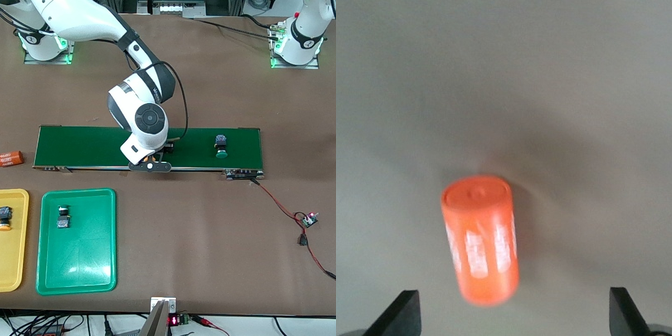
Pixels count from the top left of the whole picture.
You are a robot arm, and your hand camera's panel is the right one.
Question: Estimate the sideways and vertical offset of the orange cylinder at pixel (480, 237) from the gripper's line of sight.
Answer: 2.6 cm left, 1.8 cm up

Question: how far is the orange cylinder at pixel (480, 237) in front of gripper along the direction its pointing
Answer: 4.3 cm

